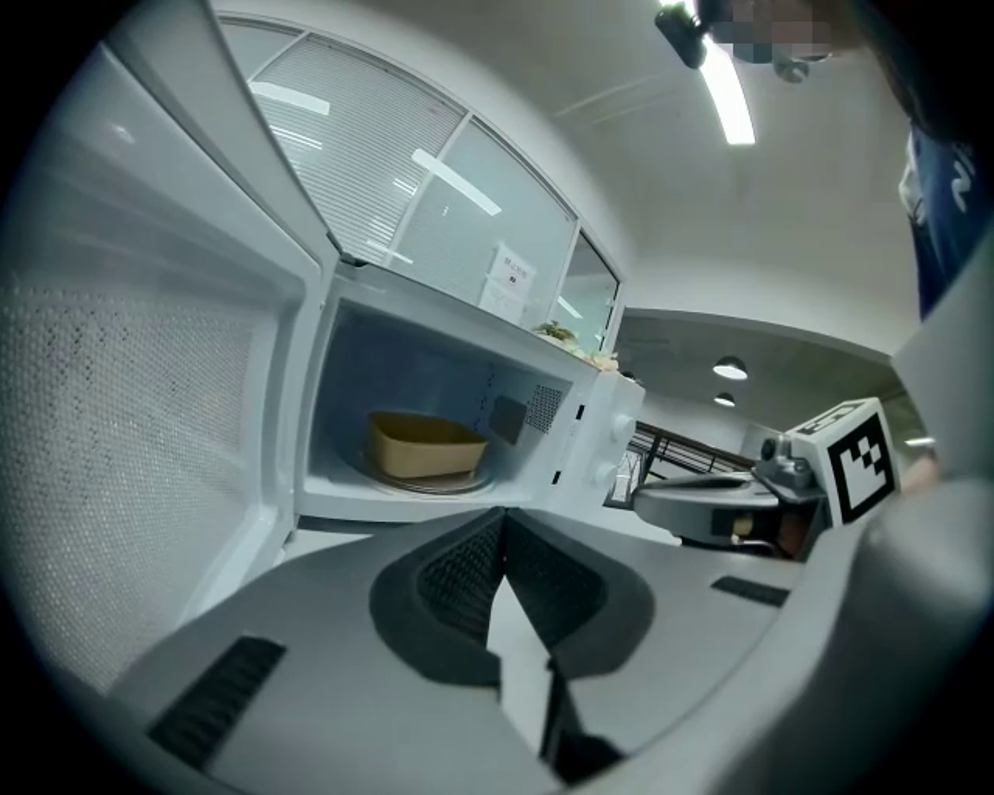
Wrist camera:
Query: In the real world, how wide is the tan food container @ (423, 446), in centimeters?
Result: 15.5 cm
Query: Can you tell how far the tan food container @ (423, 446) is from the camera, in centimeters?
Result: 25.8 cm
